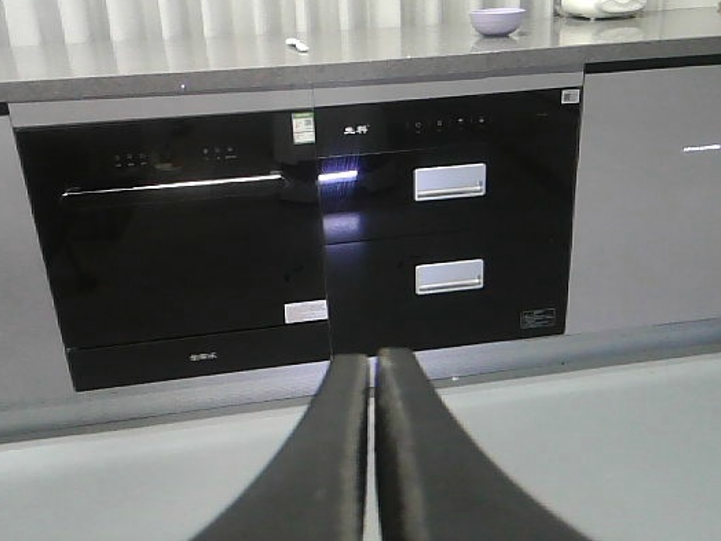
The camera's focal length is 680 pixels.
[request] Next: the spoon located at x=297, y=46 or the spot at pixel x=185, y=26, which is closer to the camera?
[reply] The spoon located at x=297, y=46 is closer.
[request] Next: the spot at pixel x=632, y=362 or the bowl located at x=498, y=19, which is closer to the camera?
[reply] The bowl located at x=498, y=19 is closer.
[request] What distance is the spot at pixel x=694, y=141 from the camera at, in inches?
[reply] It's 60.3in away.
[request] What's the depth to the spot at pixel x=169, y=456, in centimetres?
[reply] The camera is 155.1cm from the spot at pixel x=169, y=456.
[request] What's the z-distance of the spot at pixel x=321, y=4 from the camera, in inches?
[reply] It's 75.7in away.
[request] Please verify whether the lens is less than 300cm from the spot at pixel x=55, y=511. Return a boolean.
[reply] True
